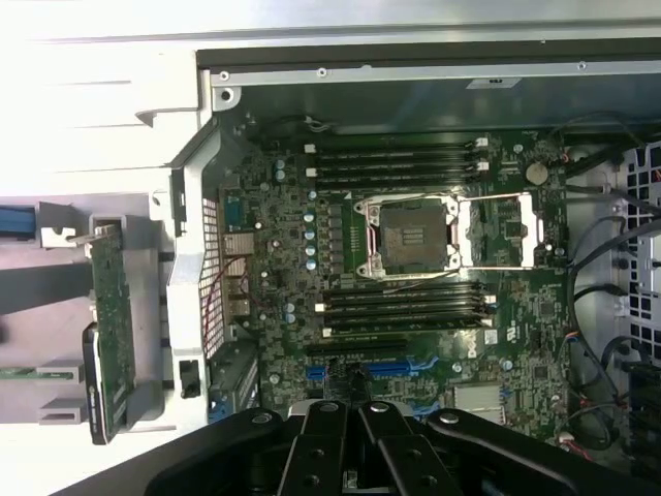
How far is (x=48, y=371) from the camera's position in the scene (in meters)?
0.346

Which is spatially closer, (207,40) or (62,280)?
(62,280)

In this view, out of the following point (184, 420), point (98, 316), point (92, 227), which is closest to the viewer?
point (184, 420)

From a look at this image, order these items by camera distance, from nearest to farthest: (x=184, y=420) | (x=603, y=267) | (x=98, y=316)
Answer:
(x=184, y=420), (x=98, y=316), (x=603, y=267)

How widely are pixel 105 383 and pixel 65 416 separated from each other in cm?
9.6

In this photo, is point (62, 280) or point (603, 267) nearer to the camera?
point (62, 280)

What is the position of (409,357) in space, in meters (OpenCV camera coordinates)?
(0.072, 0.093, 0.364)

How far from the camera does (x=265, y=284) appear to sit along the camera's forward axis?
35.1cm

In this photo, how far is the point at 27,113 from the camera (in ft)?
1.202

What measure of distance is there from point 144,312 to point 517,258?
0.344 metres

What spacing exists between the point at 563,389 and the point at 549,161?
0.687 ft

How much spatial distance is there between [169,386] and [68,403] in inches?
3.35

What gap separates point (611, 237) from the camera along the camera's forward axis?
0.375 m

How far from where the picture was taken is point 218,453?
3.42 inches

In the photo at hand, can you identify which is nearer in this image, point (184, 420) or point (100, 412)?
point (184, 420)

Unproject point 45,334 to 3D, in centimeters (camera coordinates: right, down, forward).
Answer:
(-25.9, 7.5, 36.8)

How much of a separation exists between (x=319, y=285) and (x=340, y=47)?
0.205m

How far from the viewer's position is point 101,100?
367mm

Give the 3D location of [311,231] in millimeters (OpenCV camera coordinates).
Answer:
(-16, -18, 354)

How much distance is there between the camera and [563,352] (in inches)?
14.61

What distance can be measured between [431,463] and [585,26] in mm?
442

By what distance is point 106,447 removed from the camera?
379 mm

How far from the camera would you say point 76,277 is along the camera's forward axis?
0.353 m
